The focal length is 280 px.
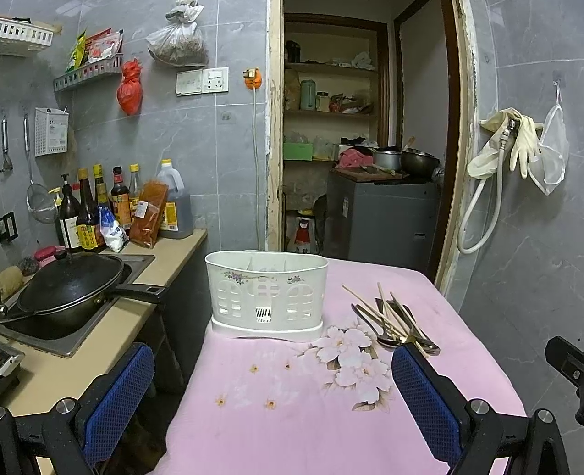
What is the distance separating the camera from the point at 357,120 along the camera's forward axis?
2.090m

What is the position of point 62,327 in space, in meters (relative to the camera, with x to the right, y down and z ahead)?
(-0.448, 0.166, 0.394)

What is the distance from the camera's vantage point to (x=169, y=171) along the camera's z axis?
0.802 metres

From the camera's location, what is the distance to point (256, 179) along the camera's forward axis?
0.900 m

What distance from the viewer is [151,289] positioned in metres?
0.453

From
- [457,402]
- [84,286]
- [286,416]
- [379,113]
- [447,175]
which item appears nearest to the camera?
[457,402]

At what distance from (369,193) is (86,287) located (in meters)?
1.177

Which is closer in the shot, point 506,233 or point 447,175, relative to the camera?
point 506,233

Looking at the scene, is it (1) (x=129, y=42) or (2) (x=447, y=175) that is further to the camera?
(2) (x=447, y=175)

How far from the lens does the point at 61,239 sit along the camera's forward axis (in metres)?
0.724

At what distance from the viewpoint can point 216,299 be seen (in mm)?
427

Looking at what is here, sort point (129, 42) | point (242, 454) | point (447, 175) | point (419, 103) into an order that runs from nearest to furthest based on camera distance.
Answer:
point (242, 454), point (129, 42), point (447, 175), point (419, 103)

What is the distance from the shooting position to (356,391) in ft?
1.073

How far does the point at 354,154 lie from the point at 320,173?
340 millimetres

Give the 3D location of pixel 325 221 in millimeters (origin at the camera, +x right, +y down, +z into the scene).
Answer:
(220, -106, 1831)

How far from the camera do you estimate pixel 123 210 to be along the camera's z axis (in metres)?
0.834

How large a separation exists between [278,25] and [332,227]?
1173 mm

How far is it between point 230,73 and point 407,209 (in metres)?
1.022

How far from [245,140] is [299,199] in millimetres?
1288

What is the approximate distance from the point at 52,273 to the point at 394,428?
0.740 metres

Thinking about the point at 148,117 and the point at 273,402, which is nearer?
the point at 273,402

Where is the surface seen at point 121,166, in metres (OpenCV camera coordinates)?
(-0.596, -0.268, 0.846)

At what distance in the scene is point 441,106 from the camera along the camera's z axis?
1228mm
